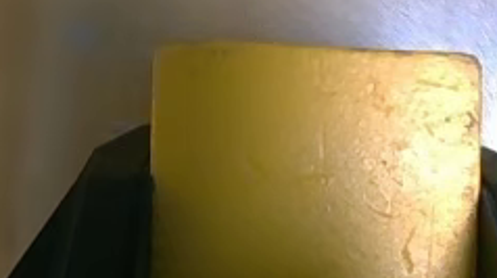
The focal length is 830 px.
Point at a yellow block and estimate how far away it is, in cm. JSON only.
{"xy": [312, 203], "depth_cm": 9.3}
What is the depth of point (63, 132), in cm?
13.9
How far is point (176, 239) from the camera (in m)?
0.095
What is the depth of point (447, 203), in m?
0.094
